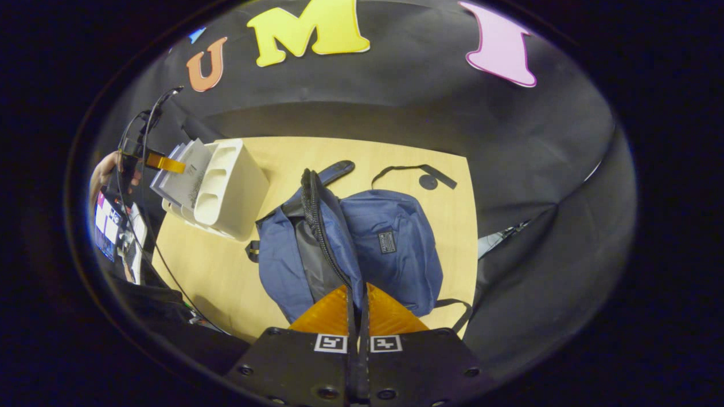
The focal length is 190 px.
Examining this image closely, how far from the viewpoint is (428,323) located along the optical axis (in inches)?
12.92

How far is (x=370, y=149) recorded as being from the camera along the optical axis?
61.4 centimetres

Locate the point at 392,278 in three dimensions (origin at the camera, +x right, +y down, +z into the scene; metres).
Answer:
(0.063, 0.170, 0.349)

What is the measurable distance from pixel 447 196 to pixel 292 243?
1.417 ft

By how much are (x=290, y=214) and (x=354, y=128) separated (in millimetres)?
373

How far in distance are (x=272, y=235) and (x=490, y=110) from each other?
0.66 meters

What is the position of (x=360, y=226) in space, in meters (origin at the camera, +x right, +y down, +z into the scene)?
(-0.003, 0.055, 0.412)

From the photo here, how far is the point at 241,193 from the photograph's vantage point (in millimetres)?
418

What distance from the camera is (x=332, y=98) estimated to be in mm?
464

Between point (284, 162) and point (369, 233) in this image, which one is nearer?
point (369, 233)

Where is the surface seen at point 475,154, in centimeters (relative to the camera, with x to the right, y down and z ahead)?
(36.4, -18.8, 51.6)

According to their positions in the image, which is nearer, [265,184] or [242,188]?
[242,188]

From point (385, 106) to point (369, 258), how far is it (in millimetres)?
443

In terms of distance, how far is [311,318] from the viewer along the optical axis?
3.34 inches

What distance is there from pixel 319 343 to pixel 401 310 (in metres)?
0.06

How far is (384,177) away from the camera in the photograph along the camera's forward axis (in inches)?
21.52

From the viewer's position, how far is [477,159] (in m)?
0.53

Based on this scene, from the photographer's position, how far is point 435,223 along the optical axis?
0.46m

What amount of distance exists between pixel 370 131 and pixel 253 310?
696mm

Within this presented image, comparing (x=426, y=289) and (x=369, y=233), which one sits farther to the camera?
(x=369, y=233)

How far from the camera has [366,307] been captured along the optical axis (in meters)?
0.10

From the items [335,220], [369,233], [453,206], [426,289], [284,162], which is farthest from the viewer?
[284,162]

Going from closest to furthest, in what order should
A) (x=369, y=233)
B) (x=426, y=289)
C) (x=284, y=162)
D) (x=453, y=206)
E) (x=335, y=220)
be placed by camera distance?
(x=335, y=220) → (x=426, y=289) → (x=369, y=233) → (x=453, y=206) → (x=284, y=162)
